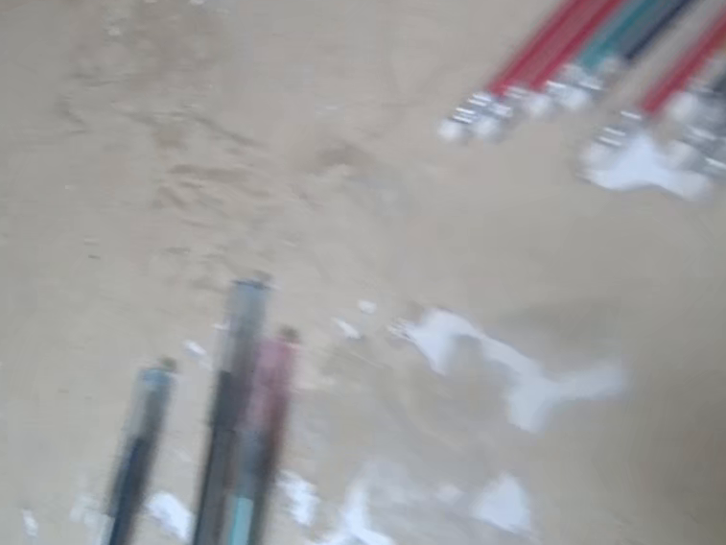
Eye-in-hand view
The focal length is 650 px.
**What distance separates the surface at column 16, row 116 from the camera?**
Roughly 32.6 cm from the viewpoint.

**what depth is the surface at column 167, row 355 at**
23.7 cm or so.

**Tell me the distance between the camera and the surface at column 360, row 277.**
Maybe 21.1 cm.

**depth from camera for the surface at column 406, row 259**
It's roughly 20.5 cm from the lens.

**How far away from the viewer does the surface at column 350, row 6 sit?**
The depth is 25.0 cm.

